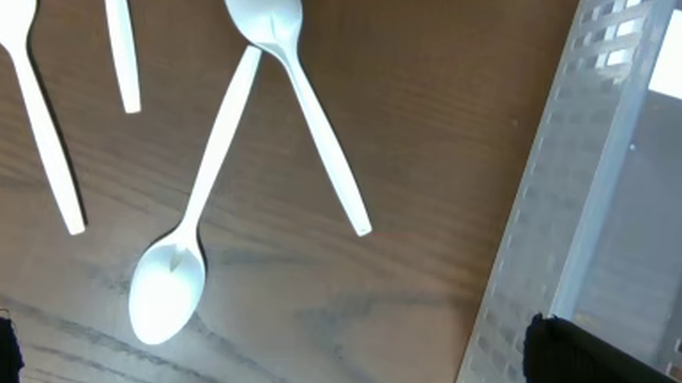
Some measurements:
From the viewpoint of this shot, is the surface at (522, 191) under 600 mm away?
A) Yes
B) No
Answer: A)
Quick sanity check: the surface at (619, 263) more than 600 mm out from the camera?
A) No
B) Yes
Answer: A)
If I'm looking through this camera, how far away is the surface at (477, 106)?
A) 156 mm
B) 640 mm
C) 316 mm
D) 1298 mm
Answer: C)
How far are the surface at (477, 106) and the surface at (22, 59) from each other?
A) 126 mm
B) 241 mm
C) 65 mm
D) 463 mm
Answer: B)
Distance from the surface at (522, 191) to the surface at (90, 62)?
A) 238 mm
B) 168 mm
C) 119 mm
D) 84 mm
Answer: A)
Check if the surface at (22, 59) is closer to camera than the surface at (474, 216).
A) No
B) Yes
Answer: B)
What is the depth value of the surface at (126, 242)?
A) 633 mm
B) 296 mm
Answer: B)
